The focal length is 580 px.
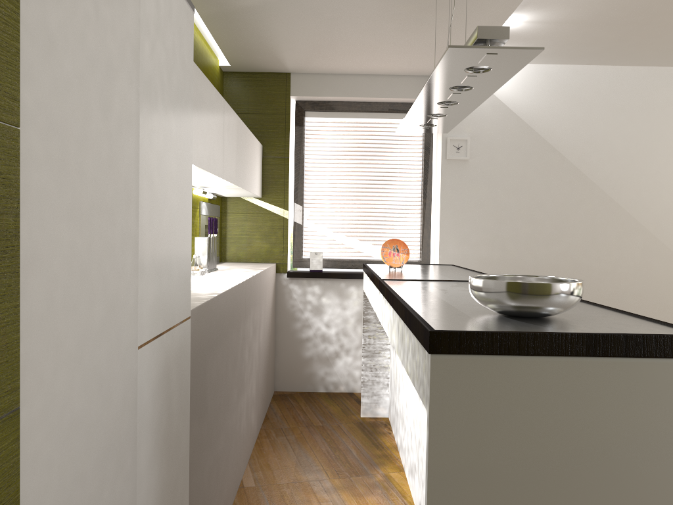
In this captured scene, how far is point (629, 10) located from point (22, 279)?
385 cm

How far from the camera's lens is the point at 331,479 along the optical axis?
320cm

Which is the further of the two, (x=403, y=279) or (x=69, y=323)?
(x=403, y=279)

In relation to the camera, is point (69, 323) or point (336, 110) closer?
point (69, 323)

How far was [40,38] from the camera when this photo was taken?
3.00 ft

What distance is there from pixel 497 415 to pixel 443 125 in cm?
235

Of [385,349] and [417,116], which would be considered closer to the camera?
[417,116]

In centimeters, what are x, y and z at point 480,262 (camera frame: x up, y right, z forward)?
(-8, 119, 479)

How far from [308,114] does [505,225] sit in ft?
6.26

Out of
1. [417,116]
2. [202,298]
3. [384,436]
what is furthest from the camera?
[384,436]

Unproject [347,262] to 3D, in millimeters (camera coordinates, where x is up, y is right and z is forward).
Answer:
(-83, 94, 5053)

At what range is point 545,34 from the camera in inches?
159

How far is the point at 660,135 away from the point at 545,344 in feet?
13.9

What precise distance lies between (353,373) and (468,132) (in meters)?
2.22

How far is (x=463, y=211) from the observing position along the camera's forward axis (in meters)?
4.78

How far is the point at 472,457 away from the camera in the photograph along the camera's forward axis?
4.41ft

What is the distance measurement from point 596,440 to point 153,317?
1.13 meters

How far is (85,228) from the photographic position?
110 centimetres

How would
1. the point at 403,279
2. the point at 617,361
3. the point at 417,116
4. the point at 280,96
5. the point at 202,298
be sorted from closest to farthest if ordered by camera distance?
the point at 617,361, the point at 202,298, the point at 403,279, the point at 417,116, the point at 280,96

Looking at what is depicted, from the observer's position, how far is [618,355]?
52.6 inches

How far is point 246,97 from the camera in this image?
15.9 ft

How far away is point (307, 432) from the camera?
3.94 metres

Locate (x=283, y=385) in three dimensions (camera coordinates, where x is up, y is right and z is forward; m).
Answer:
(-1.13, -0.45, 4.93)
